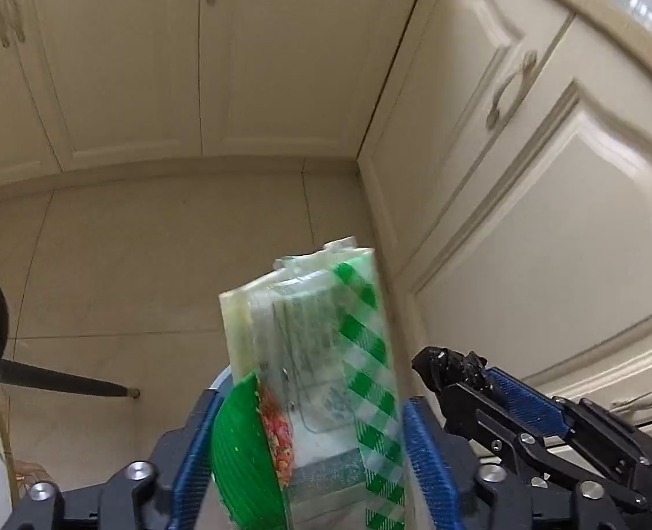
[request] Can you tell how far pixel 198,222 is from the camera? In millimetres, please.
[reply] The depth is 870 mm.
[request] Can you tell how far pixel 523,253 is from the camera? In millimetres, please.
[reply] The depth is 431 mm.
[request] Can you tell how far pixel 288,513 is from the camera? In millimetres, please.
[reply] The depth is 83 mm.
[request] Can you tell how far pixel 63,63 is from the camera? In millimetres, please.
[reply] The depth is 500 mm.
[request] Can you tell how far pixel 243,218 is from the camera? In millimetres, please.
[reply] The depth is 906 mm.
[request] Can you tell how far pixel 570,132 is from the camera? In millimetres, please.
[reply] The depth is 326 mm.
